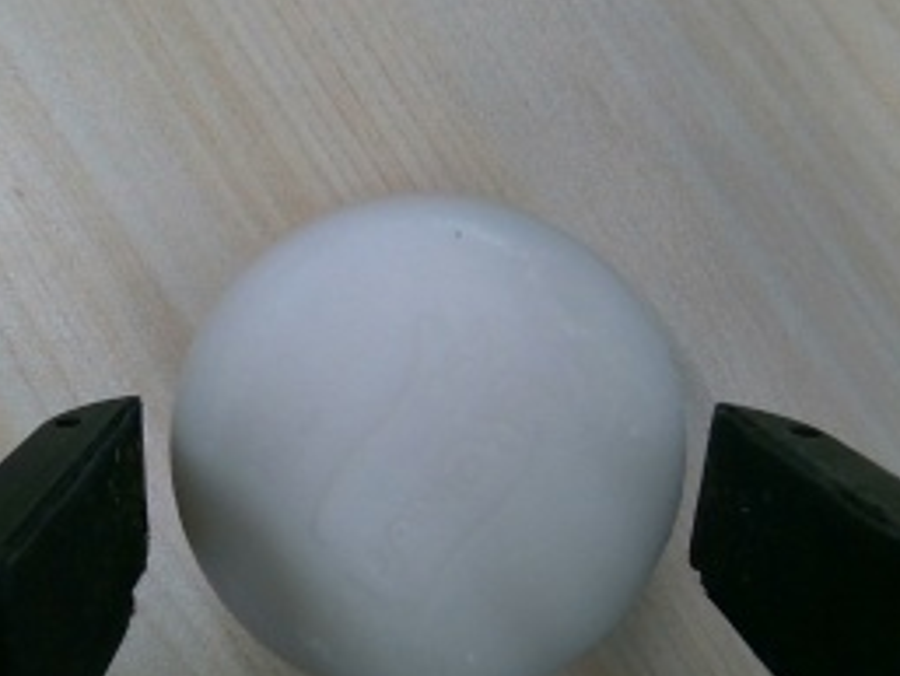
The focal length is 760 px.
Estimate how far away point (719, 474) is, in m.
0.088
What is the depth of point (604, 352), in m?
0.090
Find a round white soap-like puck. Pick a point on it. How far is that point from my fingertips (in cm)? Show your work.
Where the fingertips would meet: at (405, 429), depth ≈ 11.2 cm
Round white soap-like puck: at (432, 429), depth ≈ 9.0 cm
Ahead = object depth - fingertip depth = 9.0 - 11.2 = -2.2 cm
Right of the fingertips ≈ 0.1 cm
Down from the fingertips ≈ -0.1 cm
Total distance = sqrt(ahead^2 + right^2 + down^2) = sqrt((-2.2)^2 + 0.1^2 + (-0.1)^2) = 2.2 cm
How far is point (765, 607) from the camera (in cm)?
8.1
